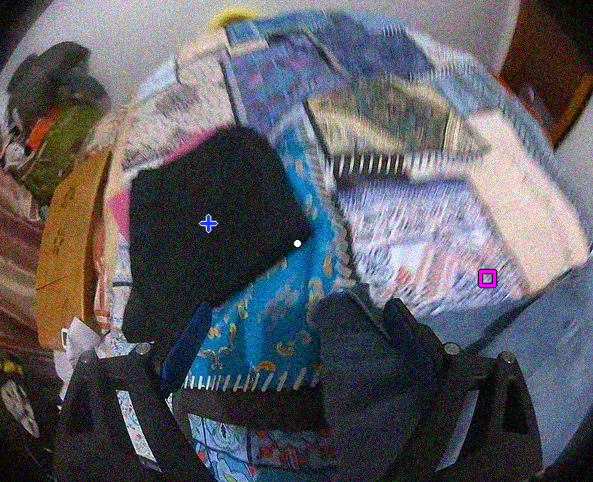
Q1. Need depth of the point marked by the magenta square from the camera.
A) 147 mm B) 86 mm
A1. A

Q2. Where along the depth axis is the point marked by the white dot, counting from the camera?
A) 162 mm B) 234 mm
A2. A

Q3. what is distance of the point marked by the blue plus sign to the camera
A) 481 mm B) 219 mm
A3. B

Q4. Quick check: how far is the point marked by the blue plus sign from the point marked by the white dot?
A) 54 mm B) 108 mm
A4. B

